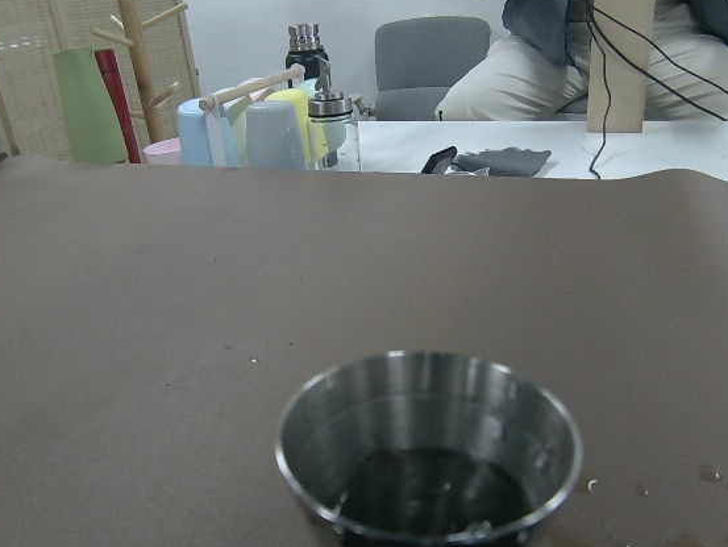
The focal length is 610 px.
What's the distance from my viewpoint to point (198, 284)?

About 16.9 inches from the camera.

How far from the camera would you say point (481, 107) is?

Somewhere near 50.7 inches.

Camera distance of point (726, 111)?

The camera is 45.9 inches from point (726, 111).

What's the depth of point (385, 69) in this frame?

91.4 inches or so.

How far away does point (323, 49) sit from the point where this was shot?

Approximately 38.6 inches.

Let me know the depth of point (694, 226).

It's 17.6 inches away.

